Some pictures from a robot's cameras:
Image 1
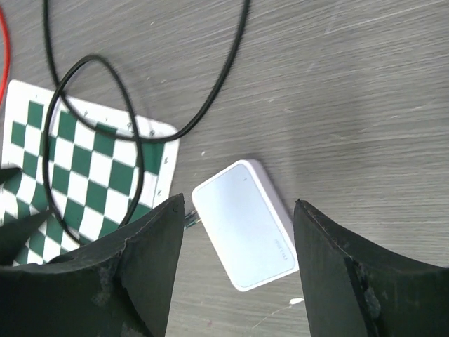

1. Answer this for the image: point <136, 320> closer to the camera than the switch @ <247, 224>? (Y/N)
Y
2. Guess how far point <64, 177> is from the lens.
~16.6 inches
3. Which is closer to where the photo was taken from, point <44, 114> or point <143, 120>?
point <143, 120>
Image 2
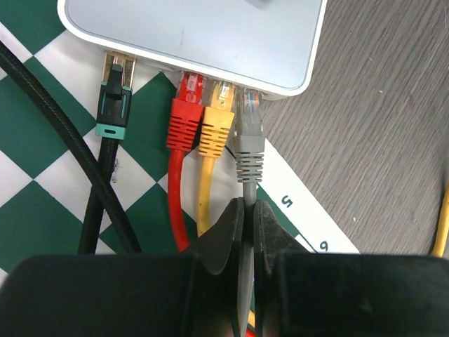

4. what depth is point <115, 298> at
~1.3 inches
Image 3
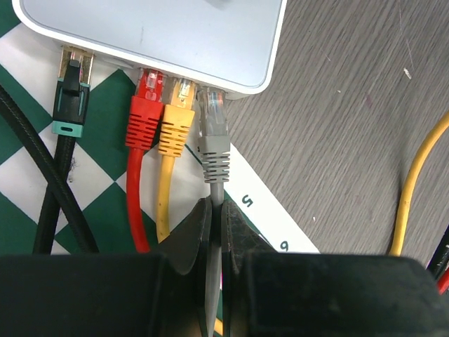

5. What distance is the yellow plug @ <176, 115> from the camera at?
~5.2 inches
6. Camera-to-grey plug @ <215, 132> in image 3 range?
~5.4 inches
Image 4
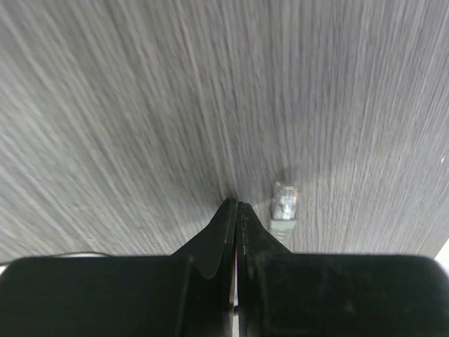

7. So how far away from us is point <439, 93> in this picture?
~5.7 inches
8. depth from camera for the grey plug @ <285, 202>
~6.1 inches
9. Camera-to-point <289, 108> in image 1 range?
~10.2 inches
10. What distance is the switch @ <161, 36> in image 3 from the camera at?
~4.8 inches
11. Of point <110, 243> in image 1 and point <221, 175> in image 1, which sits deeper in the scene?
point <221, 175> in image 1
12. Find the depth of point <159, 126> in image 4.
~4.3 inches
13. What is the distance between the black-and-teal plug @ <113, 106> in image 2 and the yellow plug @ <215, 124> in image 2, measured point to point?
~1.7 inches
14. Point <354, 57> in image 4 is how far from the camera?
~4.5 inches
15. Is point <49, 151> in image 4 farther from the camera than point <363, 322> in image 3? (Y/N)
Y
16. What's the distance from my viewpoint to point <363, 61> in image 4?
~4.6 inches
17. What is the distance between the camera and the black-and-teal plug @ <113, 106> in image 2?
~5.2 inches
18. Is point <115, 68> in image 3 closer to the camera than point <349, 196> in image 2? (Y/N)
Y
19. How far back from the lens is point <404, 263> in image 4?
~1.3 inches
